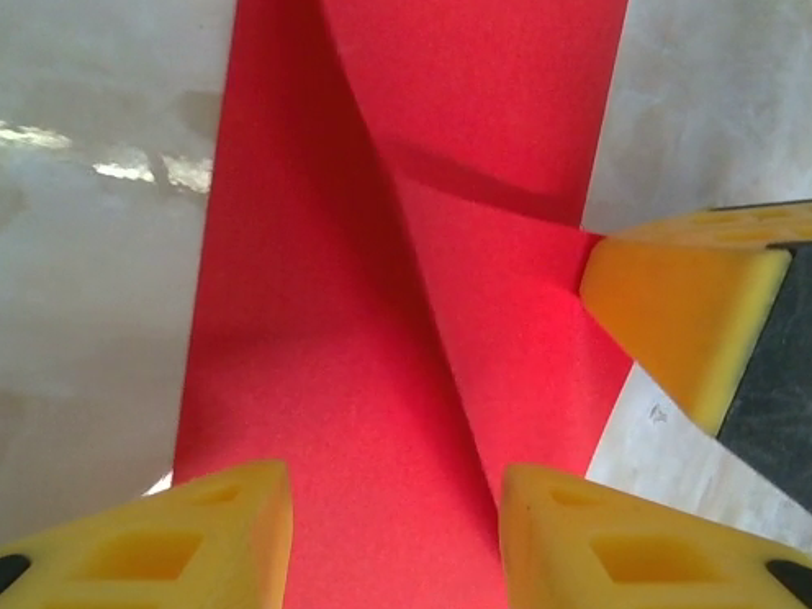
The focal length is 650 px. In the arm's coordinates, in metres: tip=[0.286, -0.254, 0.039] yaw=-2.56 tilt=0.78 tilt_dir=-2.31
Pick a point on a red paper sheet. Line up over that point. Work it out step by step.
Red paper sheet: pixel (396, 341)
Going straight down, the gripper lands at: (294, 425)
Gap right in the picture ≈ 0.023 m
Gap up in the picture ≈ 0.010 m
Picture right, in the arm's axes = (cos(yaw), sin(yaw)) = (cos(-2.56), sin(-2.56)) = (-0.836, -0.549)
Picture up, in the arm's axes = (-sin(yaw), cos(yaw)) = (0.549, -0.836)
Move = gap right * picture right + gap up * picture up = 0.023 * (-0.836, -0.549) + 0.010 * (0.549, -0.836) = (-0.014, -0.021) m
Target = tip + move = (0.286, -0.254) + (-0.014, -0.021) = (0.272, -0.275) m
Length of the move = sqrt((-0.014)^2 + (-0.021)^2) = 0.025 m
Lined up before the move (within 0.02 m)? 0.025 >= 0.02, so no
